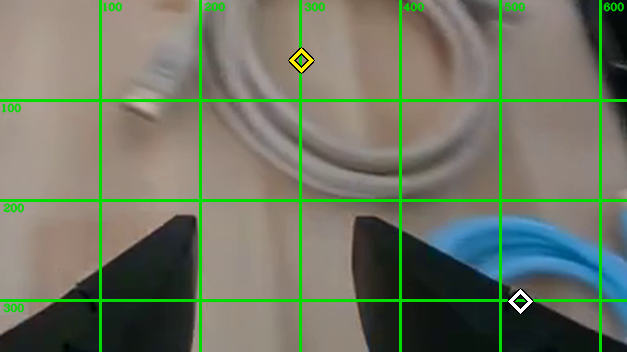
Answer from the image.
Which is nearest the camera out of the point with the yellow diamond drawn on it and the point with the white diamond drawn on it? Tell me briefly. It looks like the point with the white diamond drawn on it is nearer.
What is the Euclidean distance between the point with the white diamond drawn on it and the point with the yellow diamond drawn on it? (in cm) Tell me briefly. Around 20.4 cm, point to point.
